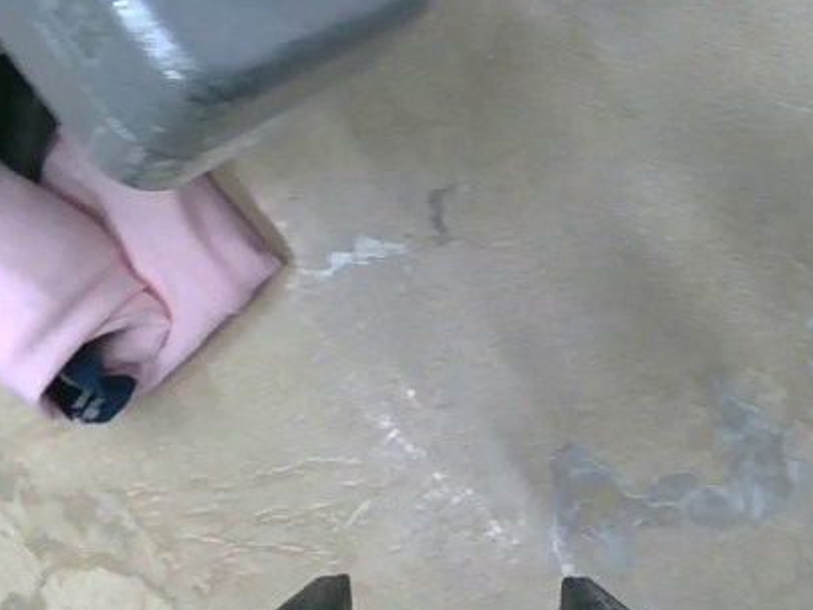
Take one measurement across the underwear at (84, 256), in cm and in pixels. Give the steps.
Real span ≈ 6.2 cm
Edge pixels: (6, 167), (180, 365)
Span in the image = √((180 - 6)² + (365 - 167)²) = 264 px
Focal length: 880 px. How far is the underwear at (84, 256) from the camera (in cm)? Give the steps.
Distance from the camera = focal length × real span / span in the image = 880 × 6.2 / 264 = 20.7 cm
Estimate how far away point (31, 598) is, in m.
0.249
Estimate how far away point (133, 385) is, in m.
0.219
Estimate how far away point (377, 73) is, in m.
0.203
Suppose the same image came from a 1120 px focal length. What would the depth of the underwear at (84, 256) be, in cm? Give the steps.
Distance from the camera = focal length × real span / span in the image = 1120 × 6.2 / 264 = 26.3 cm
